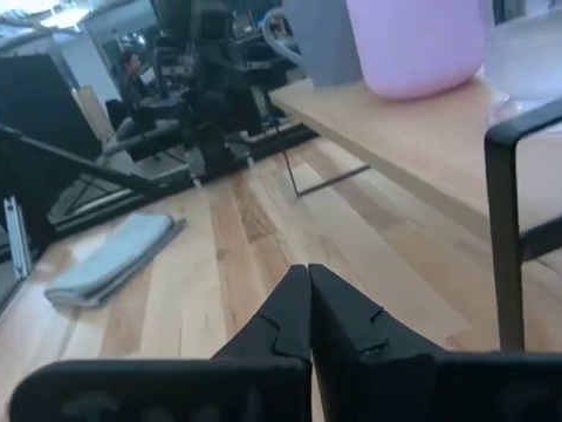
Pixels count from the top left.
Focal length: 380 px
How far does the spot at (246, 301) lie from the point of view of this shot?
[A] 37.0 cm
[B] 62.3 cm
A
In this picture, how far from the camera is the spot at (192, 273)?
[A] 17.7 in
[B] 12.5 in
A
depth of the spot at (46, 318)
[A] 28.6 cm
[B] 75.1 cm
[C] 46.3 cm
C
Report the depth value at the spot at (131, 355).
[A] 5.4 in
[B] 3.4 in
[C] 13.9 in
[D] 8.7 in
C
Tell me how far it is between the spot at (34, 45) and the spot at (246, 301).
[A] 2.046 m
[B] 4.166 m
B
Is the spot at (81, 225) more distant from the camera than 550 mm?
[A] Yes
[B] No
A
